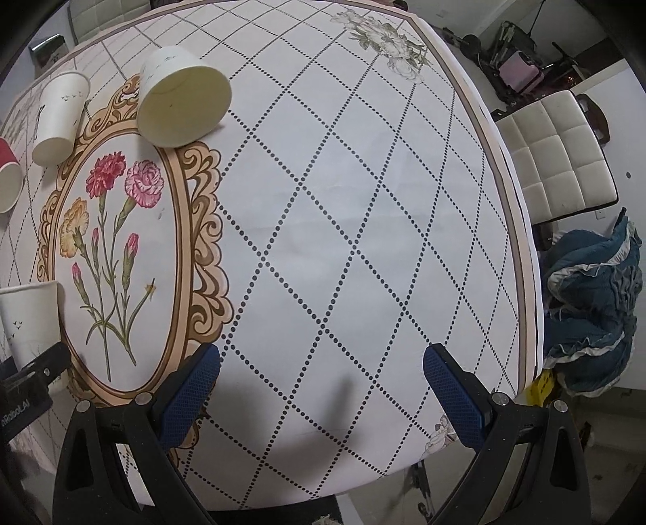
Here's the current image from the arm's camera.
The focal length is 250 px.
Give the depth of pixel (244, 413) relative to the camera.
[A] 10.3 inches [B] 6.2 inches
[B] 6.2 inches
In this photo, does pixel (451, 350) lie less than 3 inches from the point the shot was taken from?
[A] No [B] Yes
[A] No
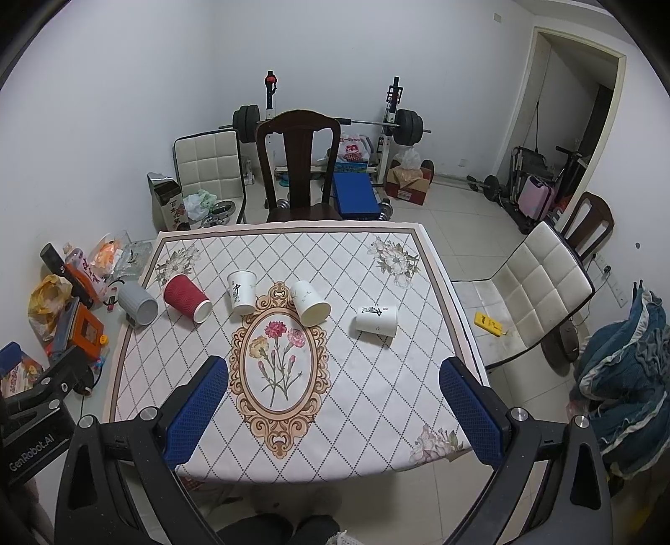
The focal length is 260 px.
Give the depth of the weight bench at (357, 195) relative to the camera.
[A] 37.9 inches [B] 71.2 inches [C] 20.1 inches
[B] 71.2 inches
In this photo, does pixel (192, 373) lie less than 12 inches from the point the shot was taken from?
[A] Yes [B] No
[B] No
